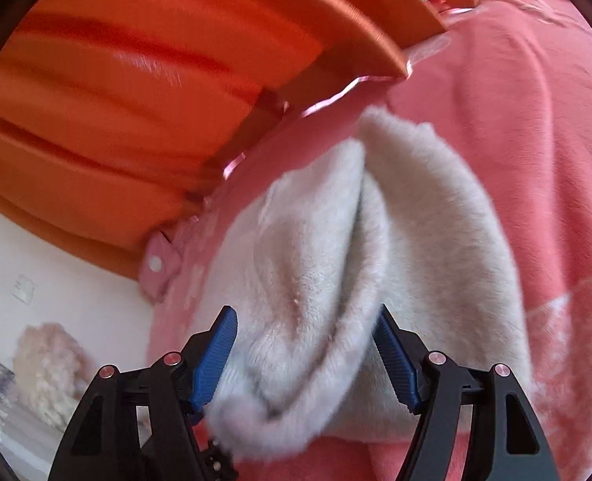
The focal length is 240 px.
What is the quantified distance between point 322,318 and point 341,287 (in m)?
0.019

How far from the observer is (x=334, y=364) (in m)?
0.093

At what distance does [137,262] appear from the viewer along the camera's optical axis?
28.89 inches

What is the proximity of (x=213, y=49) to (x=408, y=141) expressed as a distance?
0.333 m

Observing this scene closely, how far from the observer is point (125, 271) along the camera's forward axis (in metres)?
0.754

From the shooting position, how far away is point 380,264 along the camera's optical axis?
115mm

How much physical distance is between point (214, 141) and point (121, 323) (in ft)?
2.464

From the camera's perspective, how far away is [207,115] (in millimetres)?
395

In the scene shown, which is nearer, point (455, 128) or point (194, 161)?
point (455, 128)

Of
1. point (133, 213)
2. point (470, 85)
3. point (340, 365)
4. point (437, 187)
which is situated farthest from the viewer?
point (133, 213)

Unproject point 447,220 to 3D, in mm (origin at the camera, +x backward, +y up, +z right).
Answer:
(-108, 11, 79)

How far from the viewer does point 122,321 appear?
0.707 meters

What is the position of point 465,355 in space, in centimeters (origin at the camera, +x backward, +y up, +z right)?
(-8.2, -5.2, 7.7)

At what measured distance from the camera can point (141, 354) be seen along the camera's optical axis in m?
0.703

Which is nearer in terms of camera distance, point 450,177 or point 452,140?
point 450,177

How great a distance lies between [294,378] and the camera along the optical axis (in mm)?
102

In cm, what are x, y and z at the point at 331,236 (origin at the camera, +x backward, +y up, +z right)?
(-12.6, 0.2, 1.9)

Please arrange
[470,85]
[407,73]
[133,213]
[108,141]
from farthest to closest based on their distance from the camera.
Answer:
[133,213], [108,141], [407,73], [470,85]

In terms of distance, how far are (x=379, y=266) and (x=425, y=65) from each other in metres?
0.281

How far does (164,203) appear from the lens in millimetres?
558

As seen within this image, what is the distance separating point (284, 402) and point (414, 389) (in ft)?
0.217

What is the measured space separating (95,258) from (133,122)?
607mm

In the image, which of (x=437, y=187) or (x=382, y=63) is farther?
(x=382, y=63)
